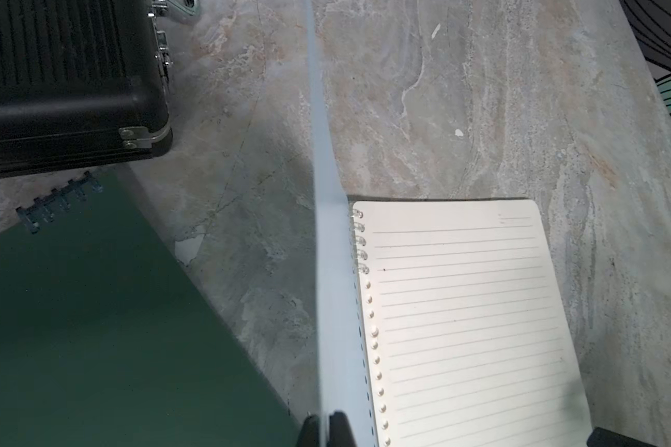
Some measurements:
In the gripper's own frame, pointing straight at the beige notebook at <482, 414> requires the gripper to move down.
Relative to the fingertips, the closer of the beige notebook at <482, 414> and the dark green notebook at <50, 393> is the dark green notebook.
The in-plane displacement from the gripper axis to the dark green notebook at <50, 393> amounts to 14.7 cm to the left and 7.0 cm down.
